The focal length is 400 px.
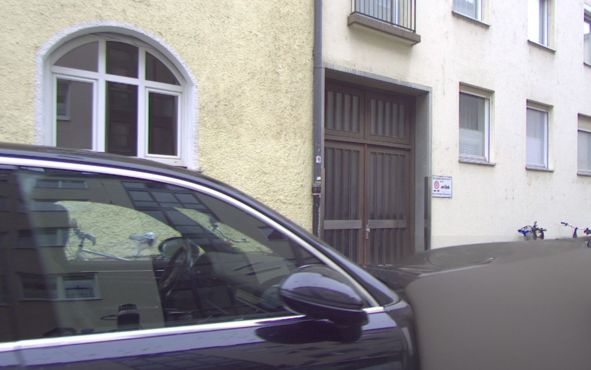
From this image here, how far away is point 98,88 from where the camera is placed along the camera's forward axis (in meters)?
4.97

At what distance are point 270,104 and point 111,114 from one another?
6146 millimetres

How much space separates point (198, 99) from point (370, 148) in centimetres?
344

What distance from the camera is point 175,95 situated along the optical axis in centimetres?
558

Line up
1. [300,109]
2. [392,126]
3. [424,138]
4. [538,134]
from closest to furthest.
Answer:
[300,109] < [424,138] < [392,126] < [538,134]

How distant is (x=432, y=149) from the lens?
786 cm

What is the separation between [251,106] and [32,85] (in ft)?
8.65

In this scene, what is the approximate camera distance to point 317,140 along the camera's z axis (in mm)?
6392

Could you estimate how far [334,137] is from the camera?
717 centimetres

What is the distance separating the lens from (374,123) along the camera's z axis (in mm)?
7644

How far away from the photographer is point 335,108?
6.98 m

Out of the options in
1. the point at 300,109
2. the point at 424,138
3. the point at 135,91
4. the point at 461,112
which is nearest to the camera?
the point at 135,91

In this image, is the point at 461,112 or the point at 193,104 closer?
the point at 193,104

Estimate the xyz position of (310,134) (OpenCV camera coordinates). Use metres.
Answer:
(0.23, -0.73, 6.30)

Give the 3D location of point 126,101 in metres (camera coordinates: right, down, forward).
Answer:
(-4.33, -2.04, 10.44)

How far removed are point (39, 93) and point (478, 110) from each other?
8378 mm

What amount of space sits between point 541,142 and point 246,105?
8.14m

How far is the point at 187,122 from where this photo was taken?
5483 mm

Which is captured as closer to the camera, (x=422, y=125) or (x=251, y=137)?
(x=251, y=137)

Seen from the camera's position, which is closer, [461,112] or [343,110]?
[343,110]

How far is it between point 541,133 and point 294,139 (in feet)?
24.3

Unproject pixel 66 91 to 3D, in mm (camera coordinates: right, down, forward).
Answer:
(-5410, -2101, 9633)

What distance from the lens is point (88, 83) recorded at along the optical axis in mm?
5011
